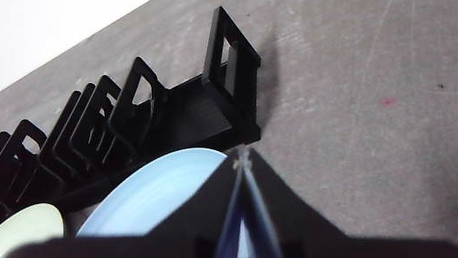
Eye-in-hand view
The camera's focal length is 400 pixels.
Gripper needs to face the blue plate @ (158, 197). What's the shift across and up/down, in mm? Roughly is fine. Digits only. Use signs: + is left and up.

74, -148

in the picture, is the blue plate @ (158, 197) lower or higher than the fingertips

lower

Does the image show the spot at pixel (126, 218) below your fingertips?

yes

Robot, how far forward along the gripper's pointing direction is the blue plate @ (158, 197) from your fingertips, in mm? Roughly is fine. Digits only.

173

